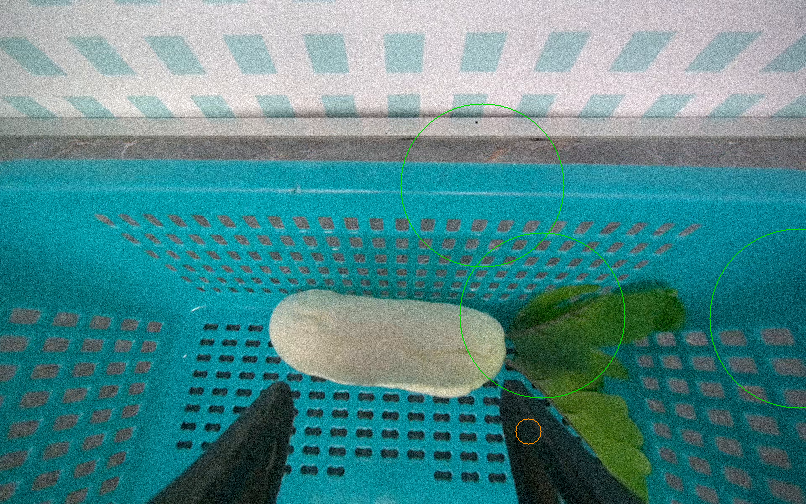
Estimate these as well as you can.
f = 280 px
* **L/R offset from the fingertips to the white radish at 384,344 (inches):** 0.2 left
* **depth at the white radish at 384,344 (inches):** 5.4
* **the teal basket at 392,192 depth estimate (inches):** 4.1
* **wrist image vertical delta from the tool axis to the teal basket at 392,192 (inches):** 2.2 up
